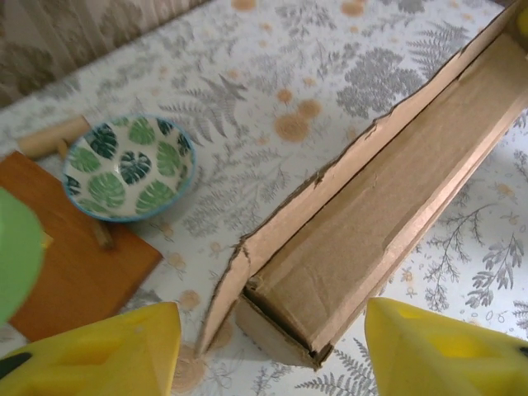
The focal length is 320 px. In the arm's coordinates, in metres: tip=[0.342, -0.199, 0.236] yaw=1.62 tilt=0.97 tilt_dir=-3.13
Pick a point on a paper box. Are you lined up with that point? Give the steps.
Paper box: at (308, 268)
Spot straight below the gripper: (260, 360)
Gap right in the image: about 0.021 m
Gap up in the image: about 0.031 m
Image right, in the arm's axes = (cos(yaw), sin(yaw)) = (cos(1.62), sin(1.62)) = (-0.049, 0.999)
Image up, in the arm's axes = (-sin(yaw), cos(yaw)) = (-0.999, -0.049)
Move = gap right * image right + gap up * image up = 0.021 * (-0.049, 0.999) + 0.031 * (-0.999, -0.049) = (-0.032, 0.019) m
New position = tip + move = (0.342, -0.199) + (-0.032, 0.019) = (0.310, -0.180) m
Distance to move = sqrt((-0.032)^2 + 0.019^2) = 0.037 m
Lined up (within 0.02 m)? 0.037 >= 0.02, so no
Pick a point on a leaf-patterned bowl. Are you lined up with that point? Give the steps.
Leaf-patterned bowl: at (129, 168)
Spot straight below the gripper: (260, 360)
Gap right in the image: about -0.146 m
Gap up in the image: about 0.191 m
Image right, in the arm's axes = (cos(yaw), sin(yaw)) = (cos(1.62), sin(1.62)) = (-0.049, 0.999)
Image up, in the arm's axes = (-sin(yaw), cos(yaw)) = (-0.999, -0.049)
Move = gap right * image right + gap up * image up = -0.146 * (-0.049, 0.999) + 0.191 * (-0.999, -0.049) = (-0.184, -0.155) m
New position = tip + move = (0.342, -0.199) + (-0.184, -0.155) = (0.158, -0.354) m
Distance to move = sqrt((-0.184)^2 + (-0.155)^2) = 0.241 m
Lined up (within 0.02 m)? 0.241 >= 0.02, so no
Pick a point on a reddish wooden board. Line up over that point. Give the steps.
Reddish wooden board: at (85, 284)
Spot straight below the gripper: (260, 360)
Gap right in the image: about -0.160 m
Gap up in the image: about 0.062 m
Image right, in the arm's axes = (cos(yaw), sin(yaw)) = (cos(1.62), sin(1.62)) = (-0.049, 0.999)
Image up, in the arm's axes = (-sin(yaw), cos(yaw)) = (-0.999, -0.049)
Move = gap right * image right + gap up * image up = -0.160 * (-0.049, 0.999) + 0.062 * (-0.999, -0.049) = (-0.054, -0.163) m
New position = tip + move = (0.342, -0.199) + (-0.054, -0.163) = (0.288, -0.362) m
Distance to move = sqrt((-0.054)^2 + (-0.163)^2) = 0.172 m
Lined up before moving (within 0.02 m)? 0.172 >= 0.02, so no
